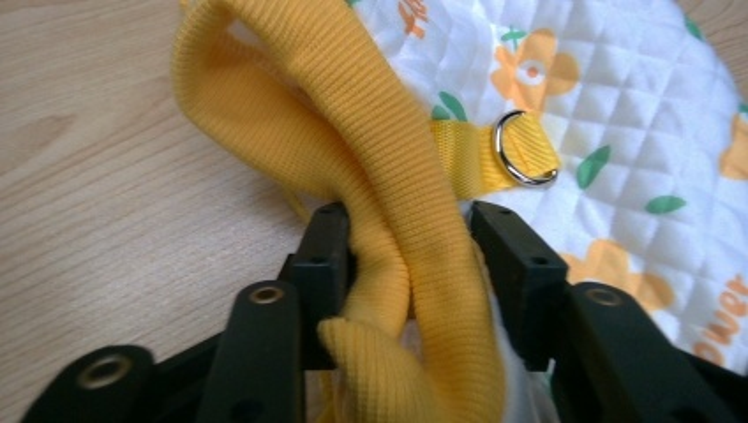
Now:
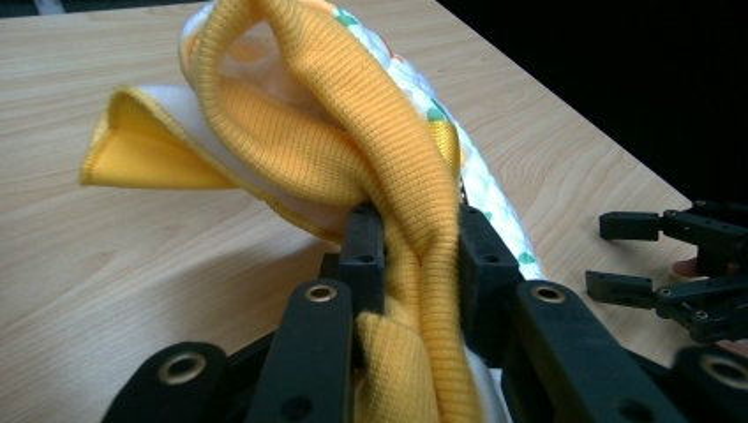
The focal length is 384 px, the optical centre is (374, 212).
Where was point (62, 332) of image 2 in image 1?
out of view
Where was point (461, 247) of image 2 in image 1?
on the gripper
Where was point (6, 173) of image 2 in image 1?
out of view
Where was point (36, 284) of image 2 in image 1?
out of view
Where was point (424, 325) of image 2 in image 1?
moved
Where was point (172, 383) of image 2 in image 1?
on the gripper
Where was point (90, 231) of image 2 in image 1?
[39, 79]
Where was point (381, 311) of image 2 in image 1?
on the gripper
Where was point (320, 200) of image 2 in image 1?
moved
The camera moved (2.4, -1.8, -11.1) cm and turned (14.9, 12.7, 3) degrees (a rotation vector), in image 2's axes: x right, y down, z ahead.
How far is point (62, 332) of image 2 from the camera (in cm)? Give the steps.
Same point in image 1: out of view, so can't triangulate
Depth: about 18.1 cm
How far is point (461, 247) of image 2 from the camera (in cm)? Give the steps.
Same point in image 1: it moves with the camera, so can't triangulate
Depth: about 8.7 cm
